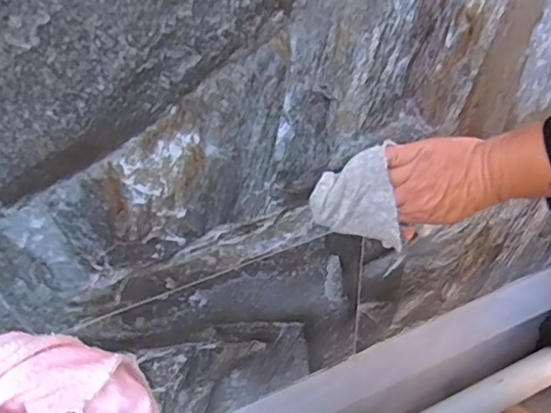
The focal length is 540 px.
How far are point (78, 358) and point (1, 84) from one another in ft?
0.53

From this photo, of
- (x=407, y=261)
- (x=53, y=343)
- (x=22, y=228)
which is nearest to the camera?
(x=53, y=343)

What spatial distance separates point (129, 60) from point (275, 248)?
0.22m

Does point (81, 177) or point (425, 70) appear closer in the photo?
point (81, 177)

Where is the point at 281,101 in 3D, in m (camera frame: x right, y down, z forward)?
(0.005, -0.073, 0.391)

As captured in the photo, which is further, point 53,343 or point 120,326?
point 120,326

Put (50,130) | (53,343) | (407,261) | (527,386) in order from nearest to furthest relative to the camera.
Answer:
(53,343) < (50,130) < (407,261) < (527,386)

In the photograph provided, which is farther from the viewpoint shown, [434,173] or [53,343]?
[434,173]

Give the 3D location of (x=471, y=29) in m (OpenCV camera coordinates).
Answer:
(0.151, -0.135, 0.419)

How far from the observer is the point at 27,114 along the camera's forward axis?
32.8cm

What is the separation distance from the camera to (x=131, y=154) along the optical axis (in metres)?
0.37

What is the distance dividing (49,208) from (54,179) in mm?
24

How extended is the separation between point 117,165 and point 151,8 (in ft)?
0.34

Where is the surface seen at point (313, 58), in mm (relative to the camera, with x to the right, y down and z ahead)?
(27, -100, 380)

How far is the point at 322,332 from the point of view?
63.9 centimetres

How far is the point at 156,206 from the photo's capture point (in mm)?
409

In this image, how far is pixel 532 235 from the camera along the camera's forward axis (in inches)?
27.44

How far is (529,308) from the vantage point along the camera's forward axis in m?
0.76

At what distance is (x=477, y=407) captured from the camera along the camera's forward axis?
0.66 metres

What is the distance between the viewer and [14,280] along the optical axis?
1.314ft

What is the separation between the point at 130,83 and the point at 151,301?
8.12 inches

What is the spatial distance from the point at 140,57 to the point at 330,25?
4.87 inches

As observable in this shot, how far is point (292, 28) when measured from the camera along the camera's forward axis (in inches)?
14.12
